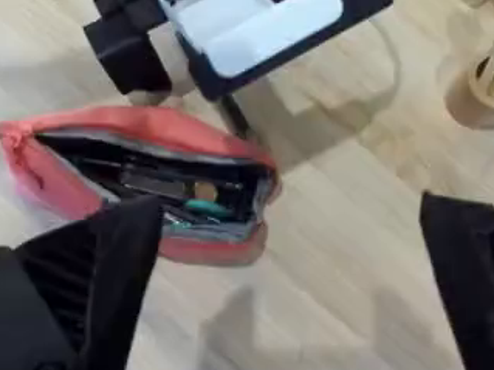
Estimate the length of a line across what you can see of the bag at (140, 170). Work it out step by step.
Actual span ≈ 20.2 cm
Opposite edges: (16, 120), (261, 220)
Apparent span = √((261 − 16)² + (220 − 120)²) = 265 px
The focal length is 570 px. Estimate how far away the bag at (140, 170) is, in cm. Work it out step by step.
Distance = focal length × actual span / apparent span = 570 × 20.2 / 265 = 43.4 cm
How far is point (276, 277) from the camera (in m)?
0.500
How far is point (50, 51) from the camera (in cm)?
53.0
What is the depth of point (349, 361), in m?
0.489
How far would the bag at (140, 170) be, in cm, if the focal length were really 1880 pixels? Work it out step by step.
Distance = focal length × actual span / apparent span = 1880 × 20.2 / 265 = 143.3 cm
